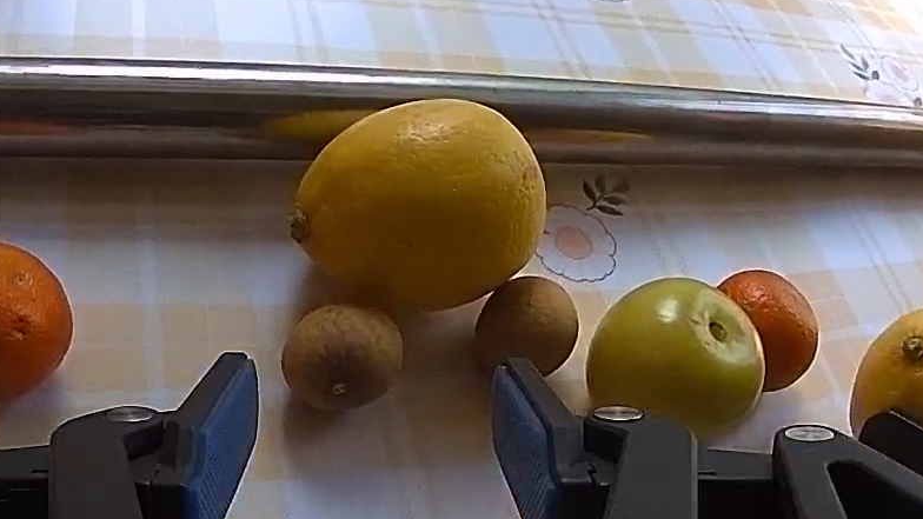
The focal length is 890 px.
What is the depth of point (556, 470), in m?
0.102
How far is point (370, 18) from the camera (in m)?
0.324
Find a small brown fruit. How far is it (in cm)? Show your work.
Pixel: (344, 351)
Endpoints: (281, 357), (402, 357)
Apparent span = 402 - 281 = 121 px
Physical span ≈ 2.8 cm
Distance from the camera = focal length · physical span / apparent span = 890 · 2.8 / 121 = 20.6 cm
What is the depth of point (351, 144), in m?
0.214
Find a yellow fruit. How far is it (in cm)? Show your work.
Pixel: (423, 203)
Endpoints: (343, 286), (508, 121)
Apparent span = √((508 - 343)² + (286 - 121)²) = 233 px
Physical span ≈ 5.8 cm
Distance from the camera = focal length · physical span / apparent span = 890 · 5.8 / 233 = 22.2 cm
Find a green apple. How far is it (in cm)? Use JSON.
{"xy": [678, 351], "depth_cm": 20.3}
